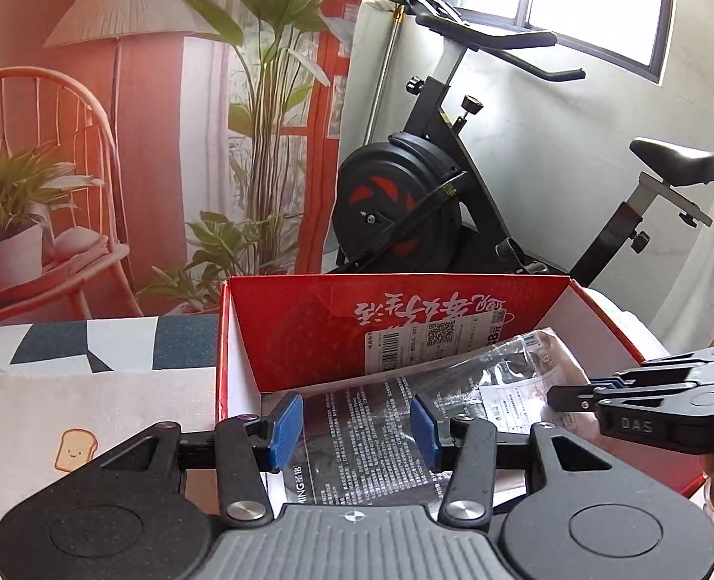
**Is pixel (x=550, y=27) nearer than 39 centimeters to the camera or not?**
Nope

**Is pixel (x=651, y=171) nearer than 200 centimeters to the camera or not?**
Yep

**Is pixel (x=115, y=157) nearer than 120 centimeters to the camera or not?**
Yep

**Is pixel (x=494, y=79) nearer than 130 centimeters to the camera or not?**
Yep

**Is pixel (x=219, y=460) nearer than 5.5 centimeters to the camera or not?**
Nope

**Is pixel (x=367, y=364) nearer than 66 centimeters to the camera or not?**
Yep

